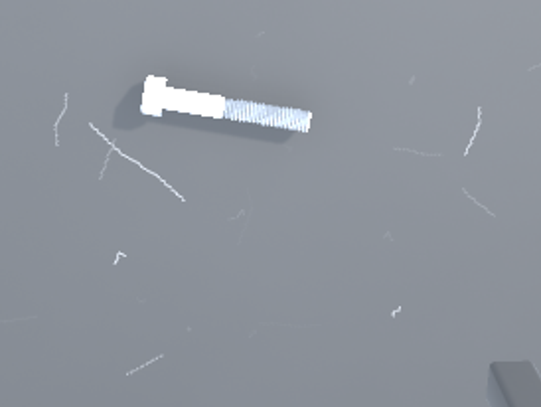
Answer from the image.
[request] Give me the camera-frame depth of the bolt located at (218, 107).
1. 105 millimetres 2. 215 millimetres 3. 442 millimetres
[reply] 2
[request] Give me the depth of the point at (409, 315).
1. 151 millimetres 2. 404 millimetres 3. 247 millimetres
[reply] 3
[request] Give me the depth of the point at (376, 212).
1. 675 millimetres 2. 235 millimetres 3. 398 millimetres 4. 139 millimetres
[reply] 2
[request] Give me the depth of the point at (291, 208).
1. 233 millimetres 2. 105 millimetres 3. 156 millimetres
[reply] 1
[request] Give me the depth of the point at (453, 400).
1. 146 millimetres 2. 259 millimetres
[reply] 2
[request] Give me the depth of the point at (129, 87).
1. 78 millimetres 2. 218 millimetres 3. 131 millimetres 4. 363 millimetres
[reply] 2
